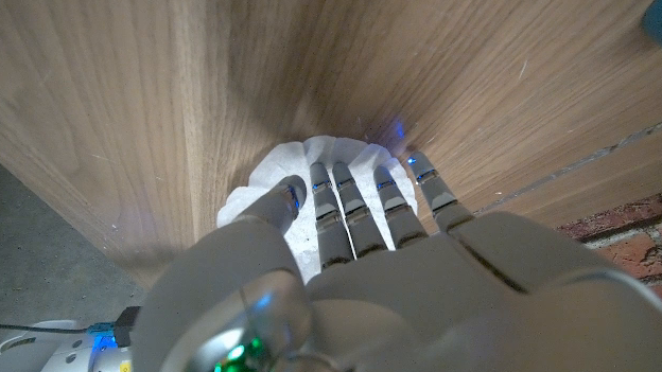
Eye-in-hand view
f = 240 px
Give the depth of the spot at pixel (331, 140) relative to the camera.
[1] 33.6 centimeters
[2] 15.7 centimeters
[2] 15.7 centimeters
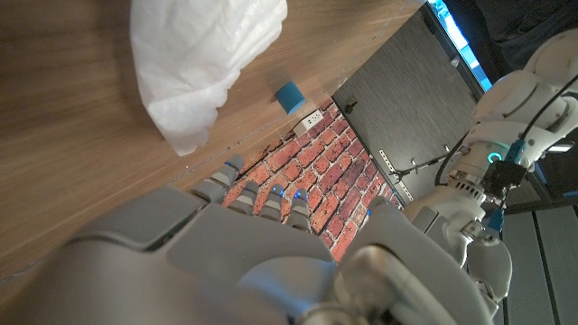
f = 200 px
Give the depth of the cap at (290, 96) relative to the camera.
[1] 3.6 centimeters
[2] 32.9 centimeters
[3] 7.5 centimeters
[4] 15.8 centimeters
[2] 32.9 centimeters
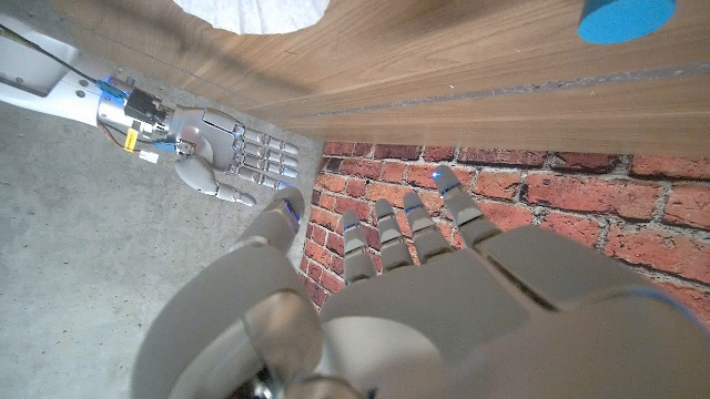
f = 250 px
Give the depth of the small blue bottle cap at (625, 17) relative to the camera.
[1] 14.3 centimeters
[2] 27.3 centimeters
[1] 14.3 centimeters
